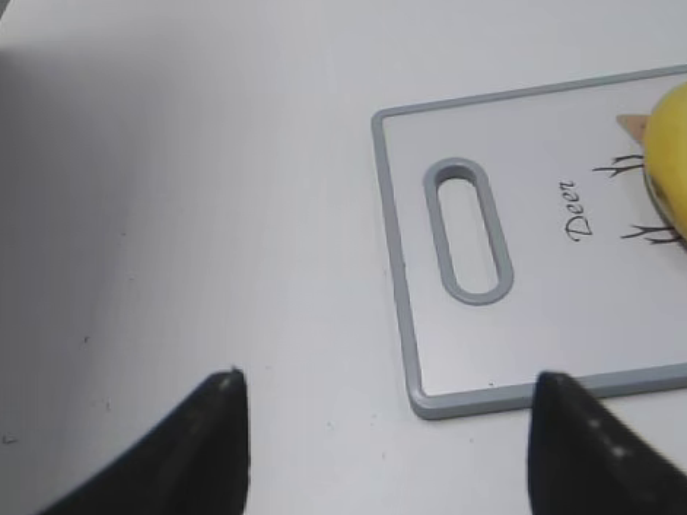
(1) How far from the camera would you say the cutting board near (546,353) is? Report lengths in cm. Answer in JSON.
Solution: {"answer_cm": 36.0}
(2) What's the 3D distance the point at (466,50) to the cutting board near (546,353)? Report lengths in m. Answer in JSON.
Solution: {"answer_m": 0.256}
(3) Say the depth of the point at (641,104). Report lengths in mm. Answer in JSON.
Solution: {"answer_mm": 459}
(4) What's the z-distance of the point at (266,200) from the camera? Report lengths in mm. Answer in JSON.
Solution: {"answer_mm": 450}
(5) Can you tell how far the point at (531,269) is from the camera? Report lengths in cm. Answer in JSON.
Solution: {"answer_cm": 39.2}
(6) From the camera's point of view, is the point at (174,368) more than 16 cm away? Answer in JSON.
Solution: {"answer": true}
